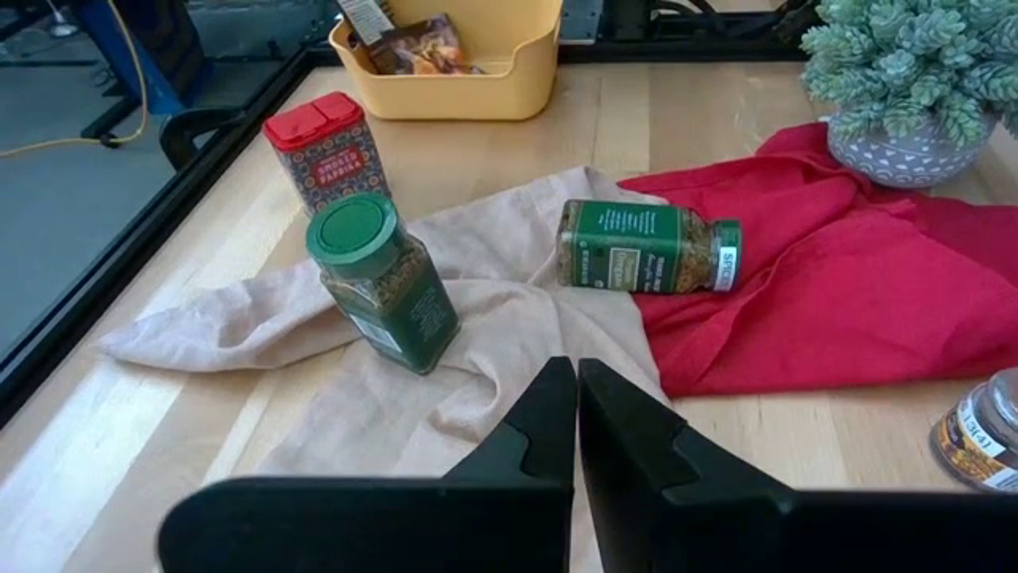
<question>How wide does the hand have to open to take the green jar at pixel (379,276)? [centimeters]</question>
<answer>Approximately 5.1 cm.</answer>
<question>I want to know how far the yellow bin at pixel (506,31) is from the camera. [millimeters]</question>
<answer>The depth is 550 mm.</answer>
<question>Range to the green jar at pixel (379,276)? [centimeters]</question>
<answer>Close to 23.8 cm.</answer>
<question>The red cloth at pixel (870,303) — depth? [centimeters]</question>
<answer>Estimated at 27.4 cm.</answer>
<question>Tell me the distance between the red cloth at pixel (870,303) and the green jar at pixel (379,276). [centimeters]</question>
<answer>Close to 25.7 cm.</answer>
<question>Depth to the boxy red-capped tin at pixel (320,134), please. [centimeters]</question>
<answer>36.1 cm or so.</answer>
